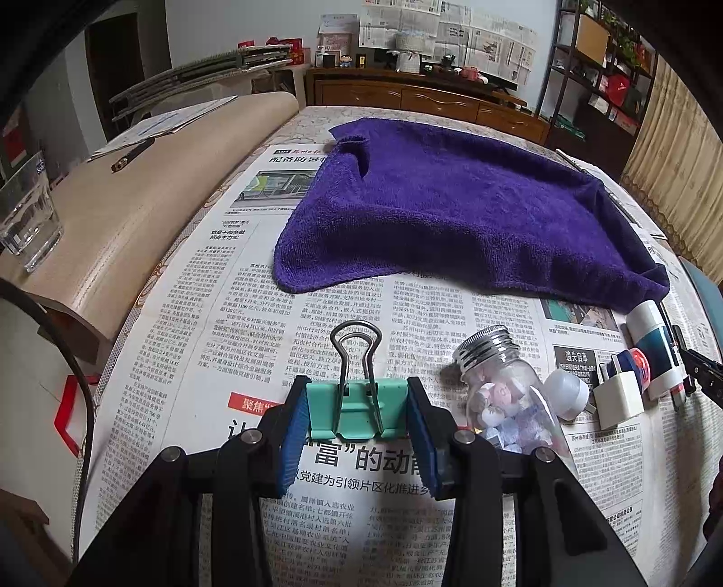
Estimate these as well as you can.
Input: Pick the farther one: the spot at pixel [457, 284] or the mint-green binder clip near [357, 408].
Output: spot at pixel [457, 284]
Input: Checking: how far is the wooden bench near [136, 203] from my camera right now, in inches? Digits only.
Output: 6.2
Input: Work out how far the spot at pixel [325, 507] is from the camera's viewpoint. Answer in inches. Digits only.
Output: 3.8
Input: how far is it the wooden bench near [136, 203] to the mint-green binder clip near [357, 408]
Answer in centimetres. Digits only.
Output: 22.3
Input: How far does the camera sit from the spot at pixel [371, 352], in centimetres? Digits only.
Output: 13.4
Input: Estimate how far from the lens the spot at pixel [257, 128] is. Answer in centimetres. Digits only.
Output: 29.0
